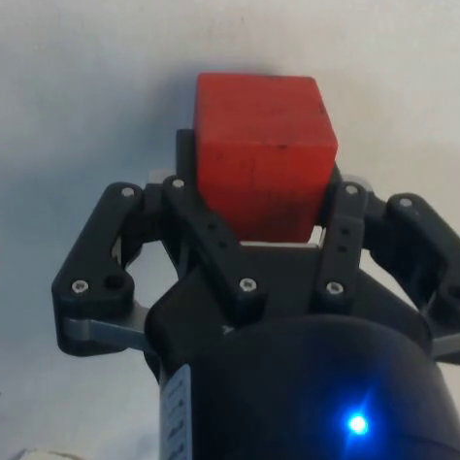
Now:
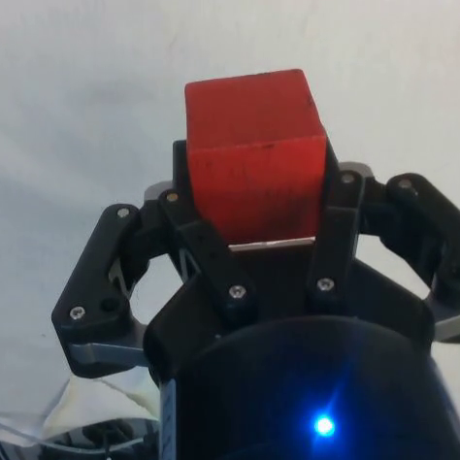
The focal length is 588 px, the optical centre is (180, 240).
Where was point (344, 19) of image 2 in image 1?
out of view
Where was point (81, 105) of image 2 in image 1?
[165, 43]
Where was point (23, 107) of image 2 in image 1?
[56, 28]
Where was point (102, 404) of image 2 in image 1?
out of view
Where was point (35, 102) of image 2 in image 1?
[81, 22]
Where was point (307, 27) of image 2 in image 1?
out of view
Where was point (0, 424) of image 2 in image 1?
out of view
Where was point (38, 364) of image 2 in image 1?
out of view
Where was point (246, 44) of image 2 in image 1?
out of view
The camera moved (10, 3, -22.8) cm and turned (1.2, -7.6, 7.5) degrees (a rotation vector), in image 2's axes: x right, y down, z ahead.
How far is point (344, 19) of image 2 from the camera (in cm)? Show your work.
Match in image 1: out of view, so can't triangulate
Estimated depth ≈ 44.3 cm
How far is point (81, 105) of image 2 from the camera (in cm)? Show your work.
Match in image 1: (165, 43)
Lens distortion: small
With the camera's turn undone = (165, 43) rotated by (-1.2, 7.6, -7.5) degrees = (218, 55)
Parallax in x = 218 - 81 = 137 px
Pixels from centre = 218 - 180 = 38 px
Depth = (focal length · move right - pixels from centre · move ahead) / parallax = (588 · 10 - 38 · (-22.8)) / 137 = (5880 - (-866.4)) / 137 = 6746.4 / 137 = 49.2 cm
